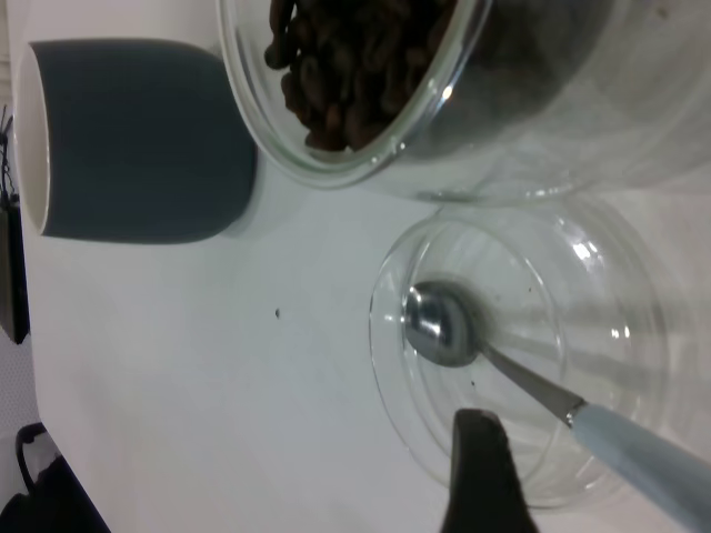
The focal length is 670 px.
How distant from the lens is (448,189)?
0.21 metres

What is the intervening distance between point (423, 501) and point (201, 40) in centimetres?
25.4

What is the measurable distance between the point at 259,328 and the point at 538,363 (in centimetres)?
17.3

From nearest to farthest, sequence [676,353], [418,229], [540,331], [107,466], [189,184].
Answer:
[676,353]
[540,331]
[418,229]
[189,184]
[107,466]

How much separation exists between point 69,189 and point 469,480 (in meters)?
0.22

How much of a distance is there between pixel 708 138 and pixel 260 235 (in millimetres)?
212

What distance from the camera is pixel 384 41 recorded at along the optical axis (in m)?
0.12

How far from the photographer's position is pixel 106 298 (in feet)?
1.85

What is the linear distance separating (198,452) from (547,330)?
11.44 inches

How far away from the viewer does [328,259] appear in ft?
0.90

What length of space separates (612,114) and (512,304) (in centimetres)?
6.0

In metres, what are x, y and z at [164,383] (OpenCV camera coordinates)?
(-0.124, 0.075, 0.457)

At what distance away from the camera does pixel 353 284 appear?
260 mm

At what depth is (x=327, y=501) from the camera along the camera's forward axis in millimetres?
293

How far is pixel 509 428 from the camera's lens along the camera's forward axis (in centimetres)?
20.0

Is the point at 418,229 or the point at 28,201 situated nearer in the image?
the point at 418,229

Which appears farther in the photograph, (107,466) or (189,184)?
(107,466)

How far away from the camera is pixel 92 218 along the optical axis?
0.28 m

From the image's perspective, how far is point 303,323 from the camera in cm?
29.4

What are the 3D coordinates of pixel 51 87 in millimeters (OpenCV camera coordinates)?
(-112, -70, 257)

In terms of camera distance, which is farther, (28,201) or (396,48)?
(28,201)

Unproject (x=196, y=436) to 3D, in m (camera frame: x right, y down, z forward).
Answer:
(-0.094, 0.101, 0.418)

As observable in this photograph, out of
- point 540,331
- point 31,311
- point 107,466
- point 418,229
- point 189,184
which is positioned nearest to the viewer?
point 540,331
